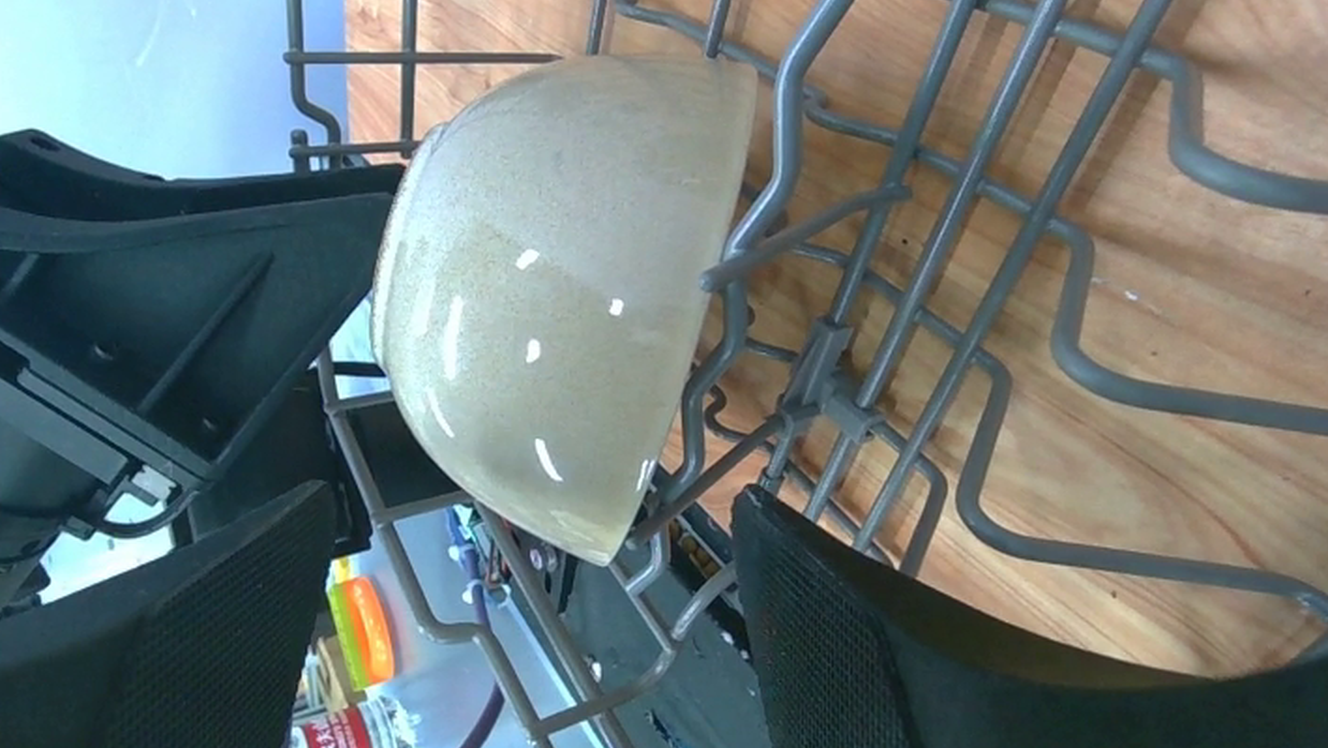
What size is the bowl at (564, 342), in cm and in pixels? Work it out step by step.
Real size ~ 9.2 cm
Edges: (481, 501), (606, 57)
Apparent size = sqrt((606 - 481)**2 + (501 - 57)**2) = 461 px
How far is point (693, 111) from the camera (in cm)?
14.2
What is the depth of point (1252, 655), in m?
0.131
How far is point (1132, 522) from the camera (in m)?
0.144
